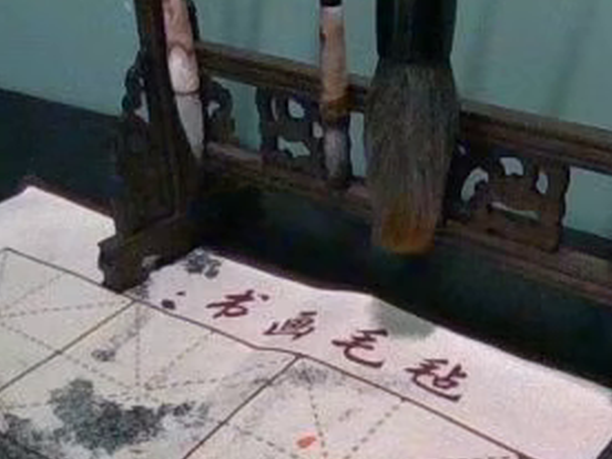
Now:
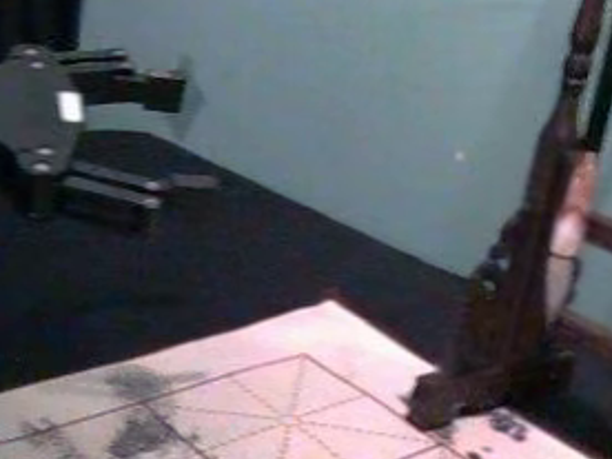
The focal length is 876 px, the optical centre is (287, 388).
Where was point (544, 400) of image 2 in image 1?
[242, 230]
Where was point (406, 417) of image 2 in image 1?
[103, 284]
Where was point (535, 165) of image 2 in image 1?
[136, 8]
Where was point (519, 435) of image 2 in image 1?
[212, 271]
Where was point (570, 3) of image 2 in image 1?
out of view
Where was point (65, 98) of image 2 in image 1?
out of view
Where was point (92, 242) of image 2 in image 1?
out of view
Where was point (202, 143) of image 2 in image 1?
out of view
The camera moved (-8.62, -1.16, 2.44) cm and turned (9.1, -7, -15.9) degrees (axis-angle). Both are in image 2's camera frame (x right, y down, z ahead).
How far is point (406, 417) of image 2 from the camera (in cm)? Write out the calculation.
In image 1: (103, 284)
Lens distortion: small
Without the rotation = (103, 284) rotated by (-9.1, 7, 15.9) degrees = (228, 392)
Shift in x = 228 - 406 = -178 px
Pixels from centre = 228 - 287 = -59 px
Depth = (focal length * move right - pixels from centre * move ahead) / shift = (876 * (-8.62) - (-59) * 2.44) / (-178) = (-7551.12 - (-143.96)) / (-178) = -7407.16 / (-178) = 41.6 cm
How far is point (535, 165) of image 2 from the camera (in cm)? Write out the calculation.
In image 1: (136, 8)
Lens distortion: small
Without the rotation = (136, 8) rotated by (-9.1, 7, 15.9) degrees = (333, 154)
Shift in x = 333 - 535 = -202 px
Pixels from centre = 333 - 287 = 46 px
Depth = (focal length * move right - pixels from centre * move ahead) / shift = (876 * (-8.62) - 46 * 2.44) / (-202) = (-7551.12 - 112.24) / (-202) = -7663.36 / (-202) = 37.9 cm
